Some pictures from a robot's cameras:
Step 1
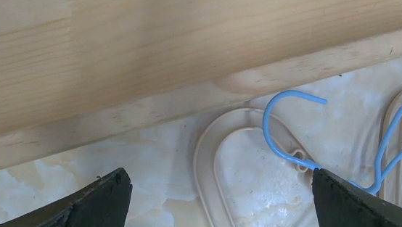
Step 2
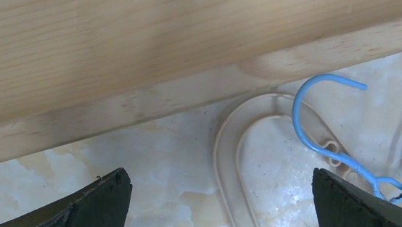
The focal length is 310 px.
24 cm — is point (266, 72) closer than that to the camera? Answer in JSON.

{"estimate": true}

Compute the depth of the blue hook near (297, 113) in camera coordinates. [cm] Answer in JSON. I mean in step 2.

{"estimate_cm": 18.2}

